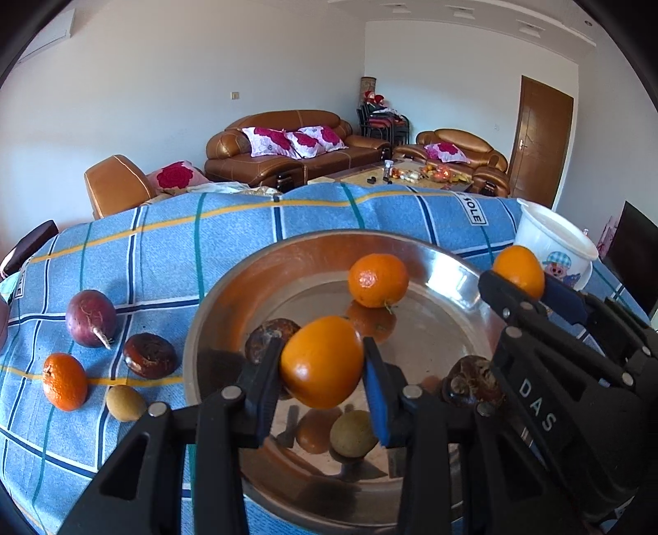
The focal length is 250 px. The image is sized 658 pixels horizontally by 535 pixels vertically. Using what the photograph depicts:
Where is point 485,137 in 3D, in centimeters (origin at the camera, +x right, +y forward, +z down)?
(241.1, 266.9, -212.1)

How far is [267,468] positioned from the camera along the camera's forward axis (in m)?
0.095

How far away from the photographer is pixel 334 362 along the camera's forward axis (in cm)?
9.2

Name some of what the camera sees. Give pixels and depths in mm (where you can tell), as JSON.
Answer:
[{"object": "passion fruit", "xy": [91, 317]}, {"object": "tablecloth", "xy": [173, 230], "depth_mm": 211}, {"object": "dish", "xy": [230, 296], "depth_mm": 172}, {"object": "tangerines", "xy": [377, 280], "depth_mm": 182}]

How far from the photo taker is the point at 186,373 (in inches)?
4.47

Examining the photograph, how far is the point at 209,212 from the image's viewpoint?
217mm

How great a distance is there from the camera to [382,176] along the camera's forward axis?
159.5cm

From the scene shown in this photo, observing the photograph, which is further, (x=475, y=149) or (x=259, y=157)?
(x=475, y=149)

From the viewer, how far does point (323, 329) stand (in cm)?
10.1

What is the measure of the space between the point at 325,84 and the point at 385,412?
3.908m

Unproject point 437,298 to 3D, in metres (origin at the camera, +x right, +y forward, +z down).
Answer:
(0.104, 0.209, 0.015)

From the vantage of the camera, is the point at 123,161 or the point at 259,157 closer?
the point at 123,161

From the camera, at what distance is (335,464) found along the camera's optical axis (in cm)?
11.1

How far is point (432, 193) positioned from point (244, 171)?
188.6 cm

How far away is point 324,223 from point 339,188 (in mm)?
60

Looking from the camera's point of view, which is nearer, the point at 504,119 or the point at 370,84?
the point at 504,119

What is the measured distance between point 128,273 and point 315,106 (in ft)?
11.679

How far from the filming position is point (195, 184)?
60.01 inches
